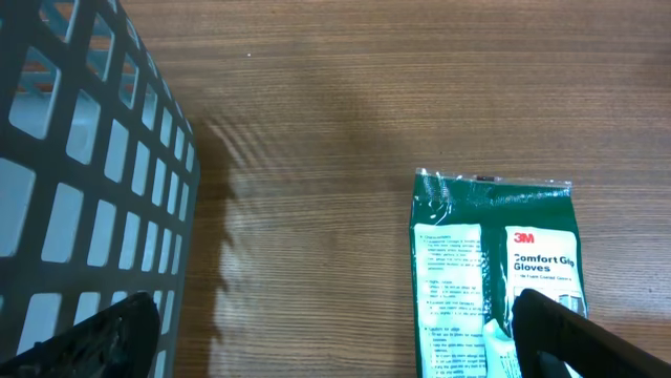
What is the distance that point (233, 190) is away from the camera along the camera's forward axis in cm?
29.6

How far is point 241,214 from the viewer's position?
0.949 feet

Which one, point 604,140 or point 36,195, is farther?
point 604,140

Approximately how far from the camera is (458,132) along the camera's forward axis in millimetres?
310

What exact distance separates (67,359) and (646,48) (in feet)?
1.576

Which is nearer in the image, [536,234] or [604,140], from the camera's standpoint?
[536,234]

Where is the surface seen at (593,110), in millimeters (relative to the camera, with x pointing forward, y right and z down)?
(316, 241, -74)

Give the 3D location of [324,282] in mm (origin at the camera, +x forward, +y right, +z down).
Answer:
(273, -10, 74)

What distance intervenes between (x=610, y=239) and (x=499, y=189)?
9.9 centimetres

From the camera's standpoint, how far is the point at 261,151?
1.003ft

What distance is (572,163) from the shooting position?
0.987ft

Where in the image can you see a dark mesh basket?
(85,158)

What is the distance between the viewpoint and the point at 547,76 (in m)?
0.327

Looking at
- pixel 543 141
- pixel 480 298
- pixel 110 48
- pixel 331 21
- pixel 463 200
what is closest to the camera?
pixel 110 48

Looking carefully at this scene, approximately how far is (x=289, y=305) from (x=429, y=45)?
0.906 ft

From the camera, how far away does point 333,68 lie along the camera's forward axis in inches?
13.00

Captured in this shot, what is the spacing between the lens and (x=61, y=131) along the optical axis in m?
0.119

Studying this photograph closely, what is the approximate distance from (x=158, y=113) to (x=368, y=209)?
0.562 feet
